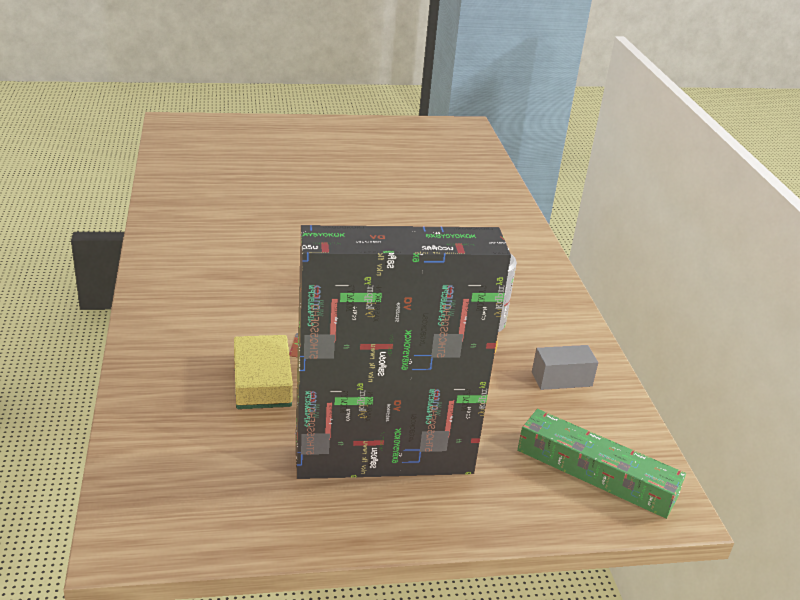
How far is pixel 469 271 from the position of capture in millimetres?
934

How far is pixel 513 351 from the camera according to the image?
1303mm

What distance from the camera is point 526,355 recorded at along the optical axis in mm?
1298

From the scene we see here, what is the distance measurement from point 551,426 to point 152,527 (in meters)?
0.468

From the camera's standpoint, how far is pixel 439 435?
105.2 cm

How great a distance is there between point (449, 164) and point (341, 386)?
88.7cm

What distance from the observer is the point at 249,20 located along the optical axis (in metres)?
4.120

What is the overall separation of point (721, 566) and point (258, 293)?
90.0 centimetres

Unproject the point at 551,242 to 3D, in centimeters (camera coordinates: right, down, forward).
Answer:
(25.4, -9.6, 157.1)

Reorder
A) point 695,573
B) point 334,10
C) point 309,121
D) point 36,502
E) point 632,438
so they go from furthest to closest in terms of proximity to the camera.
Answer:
point 334,10
point 36,502
point 309,121
point 695,573
point 632,438

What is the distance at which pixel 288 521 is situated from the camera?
3.314 feet

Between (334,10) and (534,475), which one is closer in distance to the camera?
(534,475)

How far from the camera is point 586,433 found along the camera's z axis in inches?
43.74

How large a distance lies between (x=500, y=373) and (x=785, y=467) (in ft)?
1.566

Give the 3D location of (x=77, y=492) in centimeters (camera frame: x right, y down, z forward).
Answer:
(-72.8, 43.5, 211.8)

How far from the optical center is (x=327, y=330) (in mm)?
953

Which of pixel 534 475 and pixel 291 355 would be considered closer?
pixel 534 475
